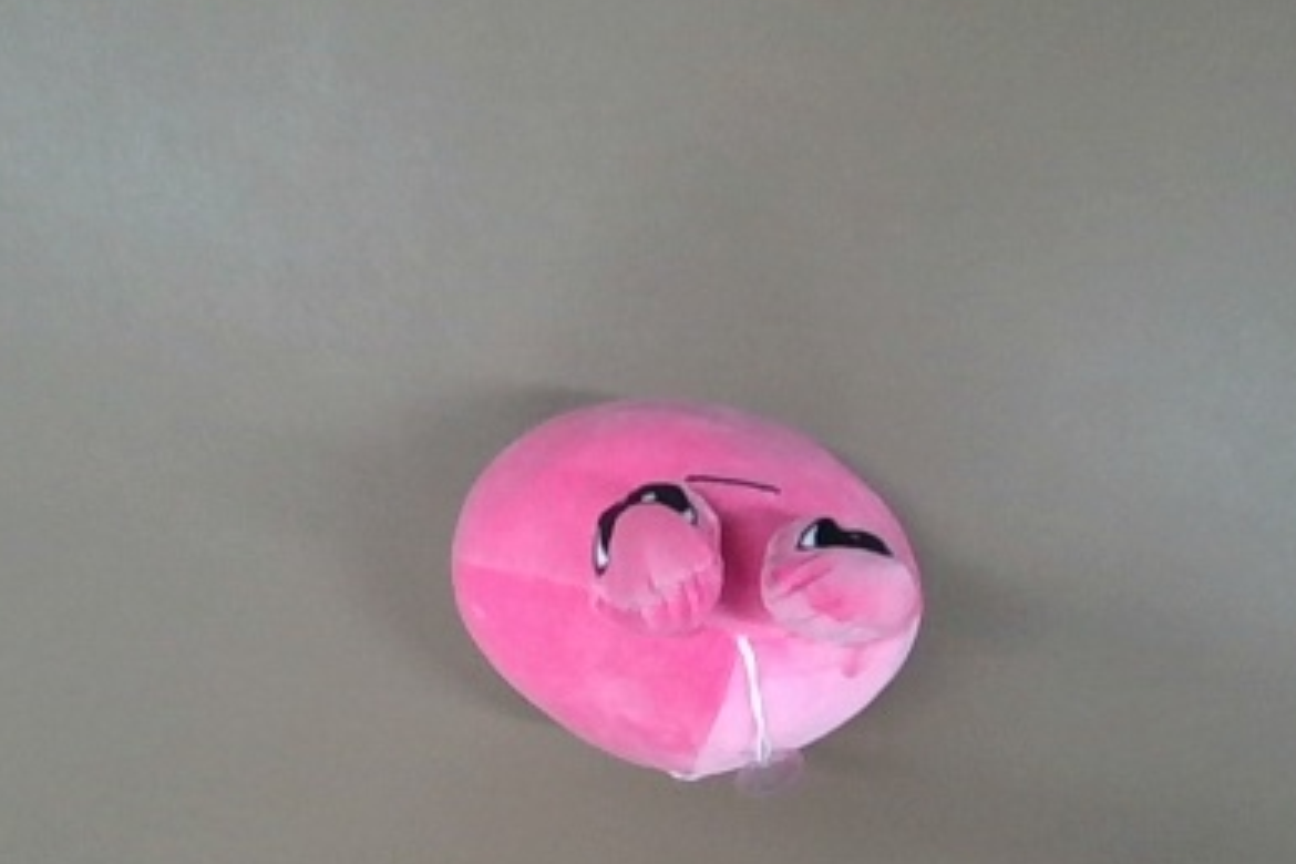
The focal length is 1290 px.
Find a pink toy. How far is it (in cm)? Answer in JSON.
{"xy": [682, 586], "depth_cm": 41.0}
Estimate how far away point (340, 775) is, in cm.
60.9
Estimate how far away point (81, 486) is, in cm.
57.6
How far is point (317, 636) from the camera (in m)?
0.60
